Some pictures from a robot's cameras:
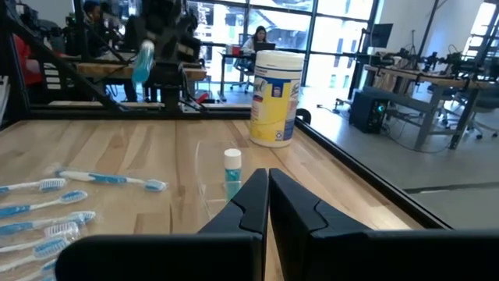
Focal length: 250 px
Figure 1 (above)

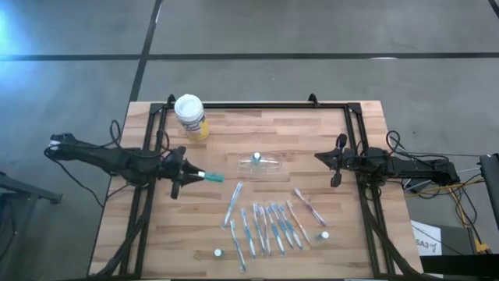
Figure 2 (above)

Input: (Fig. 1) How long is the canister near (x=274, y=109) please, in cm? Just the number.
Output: 21.0
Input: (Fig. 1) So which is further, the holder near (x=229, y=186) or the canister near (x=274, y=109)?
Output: canister
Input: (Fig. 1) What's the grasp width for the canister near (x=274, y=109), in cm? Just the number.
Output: 10.4
